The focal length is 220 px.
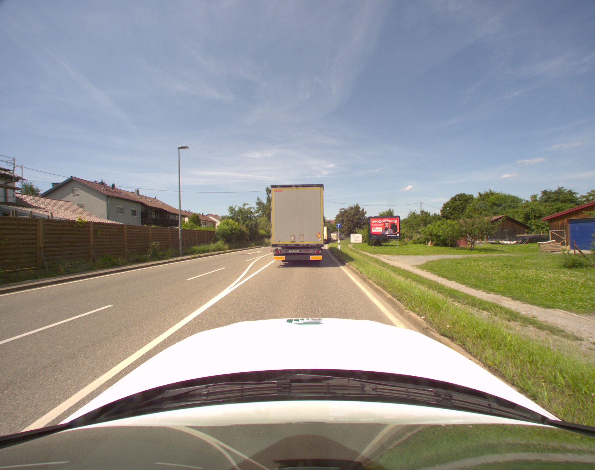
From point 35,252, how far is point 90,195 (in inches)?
1217

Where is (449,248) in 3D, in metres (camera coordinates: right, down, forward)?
(16.61, 1.67, 24.98)

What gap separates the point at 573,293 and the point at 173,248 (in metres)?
19.7

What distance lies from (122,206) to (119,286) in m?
35.2

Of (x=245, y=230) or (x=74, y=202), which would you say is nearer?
(x=245, y=230)

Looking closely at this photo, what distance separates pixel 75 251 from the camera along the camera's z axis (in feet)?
30.8

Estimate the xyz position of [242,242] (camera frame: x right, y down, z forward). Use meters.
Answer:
(-7.69, 1.14, 28.92)

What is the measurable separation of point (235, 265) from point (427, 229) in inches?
1099

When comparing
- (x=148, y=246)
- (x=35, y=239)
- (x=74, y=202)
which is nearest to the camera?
(x=35, y=239)

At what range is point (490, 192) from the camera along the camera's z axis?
52348mm

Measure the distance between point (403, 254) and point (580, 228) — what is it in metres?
19.0

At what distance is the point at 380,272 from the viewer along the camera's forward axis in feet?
25.1

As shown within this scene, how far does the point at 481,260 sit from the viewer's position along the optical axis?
1362cm

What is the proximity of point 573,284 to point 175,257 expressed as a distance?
19.5 meters

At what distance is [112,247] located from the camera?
36.8 ft

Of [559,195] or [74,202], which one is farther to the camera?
[559,195]

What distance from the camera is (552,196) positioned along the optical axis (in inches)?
1894

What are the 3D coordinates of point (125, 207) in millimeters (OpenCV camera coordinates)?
(-27401, -4067, 34551)

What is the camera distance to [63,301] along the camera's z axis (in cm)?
533

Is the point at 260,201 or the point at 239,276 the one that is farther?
the point at 260,201

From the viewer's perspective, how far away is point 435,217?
225 ft

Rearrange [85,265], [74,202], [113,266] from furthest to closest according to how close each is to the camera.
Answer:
1. [74,202]
2. [113,266]
3. [85,265]

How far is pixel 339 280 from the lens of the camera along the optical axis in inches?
299
